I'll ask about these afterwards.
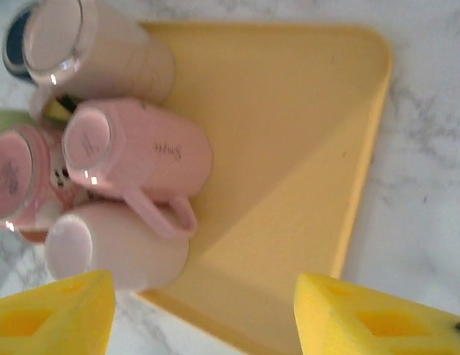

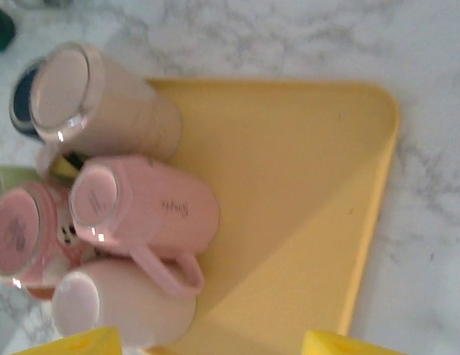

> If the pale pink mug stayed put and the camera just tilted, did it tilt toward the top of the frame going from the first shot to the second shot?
yes
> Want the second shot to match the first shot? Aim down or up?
down
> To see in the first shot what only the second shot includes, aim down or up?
up
